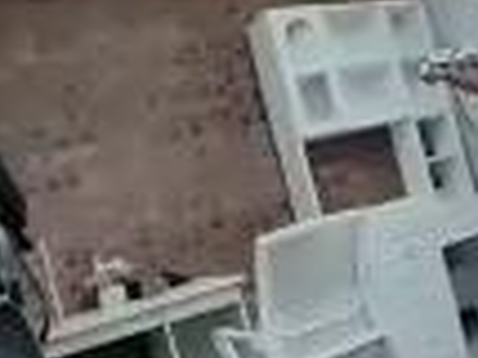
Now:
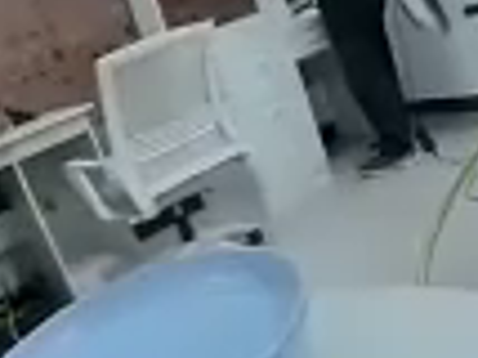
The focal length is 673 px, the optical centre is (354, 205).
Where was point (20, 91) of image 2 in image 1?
[177, 255]
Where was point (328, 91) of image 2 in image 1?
[471, 278]
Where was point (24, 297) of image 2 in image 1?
out of view
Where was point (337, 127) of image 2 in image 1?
out of view
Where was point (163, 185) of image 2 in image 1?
out of view
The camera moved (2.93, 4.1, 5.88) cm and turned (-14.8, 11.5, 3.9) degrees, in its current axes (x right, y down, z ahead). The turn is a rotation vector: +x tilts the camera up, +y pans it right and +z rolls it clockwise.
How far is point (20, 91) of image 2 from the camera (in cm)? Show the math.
Match in image 1: (177, 255)
Lens distortion: too large to triangulate
Depth by eye ≈ 274.8 cm
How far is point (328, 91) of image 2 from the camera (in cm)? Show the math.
Match in image 1: (471, 278)
Lens distortion: small
Corrected for the turn = (471, 278) rotated by (14.8, -11.5, -3.9) degrees = (333, 99)
Parallax in y = 99 − 91 = 8 px, too small to triangulate
Depth by eye ≈ 357.5 cm
